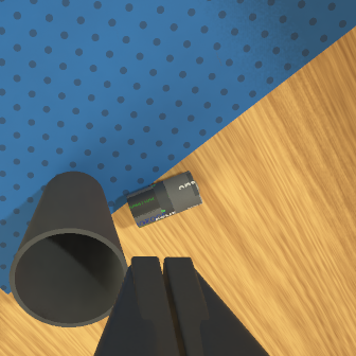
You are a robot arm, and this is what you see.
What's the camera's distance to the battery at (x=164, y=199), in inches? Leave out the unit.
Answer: 13.1
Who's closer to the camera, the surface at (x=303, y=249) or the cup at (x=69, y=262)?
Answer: cup at (x=69, y=262)
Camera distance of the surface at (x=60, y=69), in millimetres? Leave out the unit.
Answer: 303
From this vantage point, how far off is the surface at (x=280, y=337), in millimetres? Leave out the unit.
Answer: 441
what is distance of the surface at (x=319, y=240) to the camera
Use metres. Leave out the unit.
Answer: 0.403
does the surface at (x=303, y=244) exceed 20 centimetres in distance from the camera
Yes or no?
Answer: Yes.
